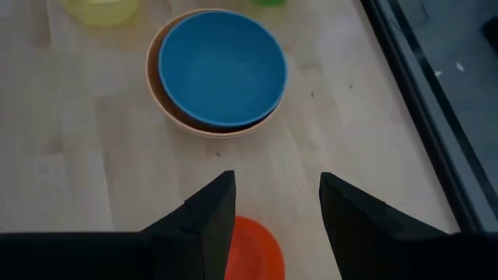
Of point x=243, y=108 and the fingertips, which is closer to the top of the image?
point x=243, y=108
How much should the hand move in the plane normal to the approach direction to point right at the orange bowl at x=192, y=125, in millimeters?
left: 78 and down: 30
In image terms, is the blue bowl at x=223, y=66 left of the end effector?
yes
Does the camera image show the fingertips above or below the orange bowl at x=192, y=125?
below
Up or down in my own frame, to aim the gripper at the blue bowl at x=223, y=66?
up
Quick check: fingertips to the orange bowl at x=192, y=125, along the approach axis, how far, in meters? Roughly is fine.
0.18
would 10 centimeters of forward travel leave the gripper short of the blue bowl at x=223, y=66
yes
